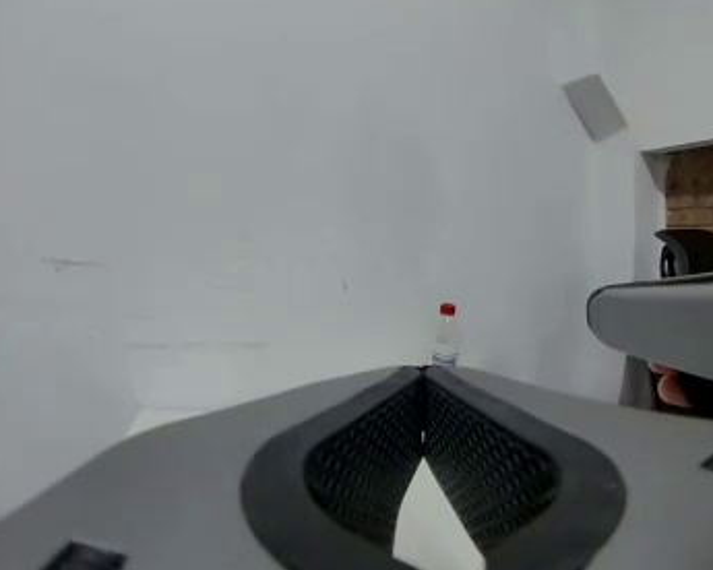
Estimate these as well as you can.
For the surface at 528,298 and the surface at 251,120, how much farther from the camera is the first? A rough figure will do. Tell me briefly.
Roughly 25 centimetres farther from the camera.
For the surface at 298,54 and the surface at 480,445, how much farther from the camera is the first? A rough figure will do. Tell me briefly.
Roughly 49 centimetres farther from the camera.
What depth does the camera see the surface at 284,321 at? A rough figure will do. Answer in a sentence.
I'd say 69 centimetres.
How far into the scene is the surface at 350,308, counting from the camera? A rough figure will do. Tell me briefly.
Roughly 72 centimetres from the viewpoint.
The surface at 501,106 — depth? A rough figure will do. Tell me briefly.
71 centimetres.
The surface at 528,298 from the surface at 251,120, distance? A rough figure will do. Tell me briefly.
approx 86 centimetres
What's the distance between the surface at 480,445 and the surface at 284,321? A rough figure will do. Tell me briefly.
Roughly 63 centimetres in a straight line.
